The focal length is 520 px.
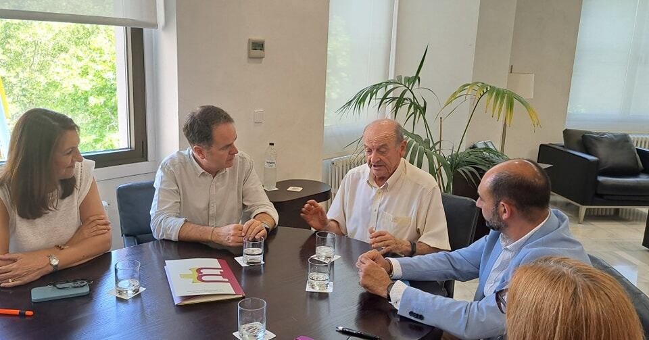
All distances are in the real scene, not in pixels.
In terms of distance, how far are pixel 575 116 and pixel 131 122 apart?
5.61m

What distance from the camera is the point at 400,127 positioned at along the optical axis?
8.18 ft

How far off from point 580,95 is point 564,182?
1.57 meters

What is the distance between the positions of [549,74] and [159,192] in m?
5.42

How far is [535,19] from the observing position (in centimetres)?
612

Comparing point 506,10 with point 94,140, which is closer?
point 94,140

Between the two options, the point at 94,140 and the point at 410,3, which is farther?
the point at 410,3

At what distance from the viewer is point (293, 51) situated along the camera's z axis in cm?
368

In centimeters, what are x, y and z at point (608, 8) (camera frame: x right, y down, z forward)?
(348, -198, 644)

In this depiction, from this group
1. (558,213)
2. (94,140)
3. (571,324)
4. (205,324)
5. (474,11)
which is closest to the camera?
(571,324)

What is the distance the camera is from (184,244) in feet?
6.89

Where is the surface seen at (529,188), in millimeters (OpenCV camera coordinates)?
(663, 59, 1693)

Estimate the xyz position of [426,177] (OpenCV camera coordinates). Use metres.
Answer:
(0.47, 0.03, 2.39)

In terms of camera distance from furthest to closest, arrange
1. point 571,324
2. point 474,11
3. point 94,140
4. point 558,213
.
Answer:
point 474,11 > point 94,140 > point 558,213 > point 571,324

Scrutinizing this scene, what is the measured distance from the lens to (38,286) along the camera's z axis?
5.37ft

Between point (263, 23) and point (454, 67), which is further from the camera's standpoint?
point (454, 67)

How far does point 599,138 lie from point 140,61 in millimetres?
4928

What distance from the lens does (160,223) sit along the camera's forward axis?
7.20ft

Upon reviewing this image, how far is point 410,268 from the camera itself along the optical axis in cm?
189

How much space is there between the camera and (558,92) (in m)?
6.38

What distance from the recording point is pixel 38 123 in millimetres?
1866

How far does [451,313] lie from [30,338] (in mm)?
1157

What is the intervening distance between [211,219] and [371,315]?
1130mm
